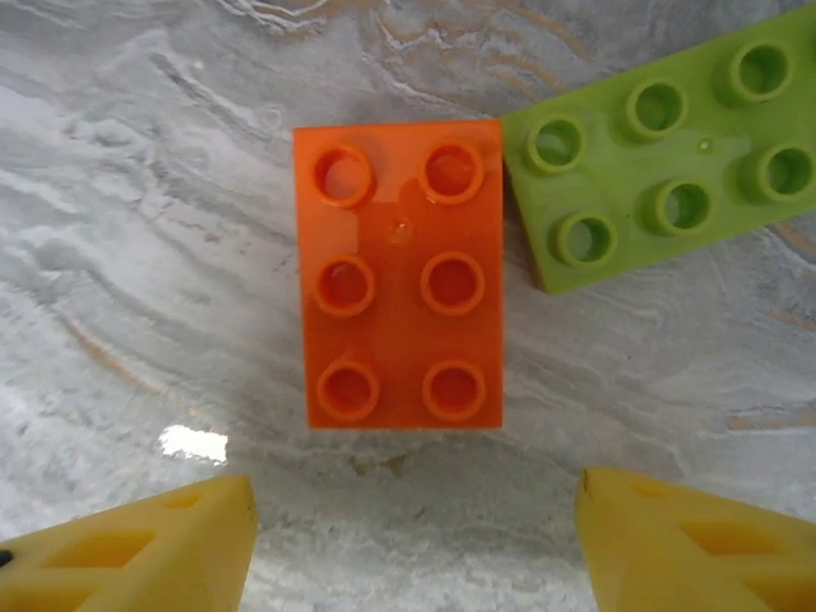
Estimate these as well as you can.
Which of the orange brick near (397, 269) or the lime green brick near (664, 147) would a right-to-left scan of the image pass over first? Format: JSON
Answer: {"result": "the lime green brick"}
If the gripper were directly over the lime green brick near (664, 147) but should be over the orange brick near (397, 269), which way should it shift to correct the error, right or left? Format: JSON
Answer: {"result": "left"}
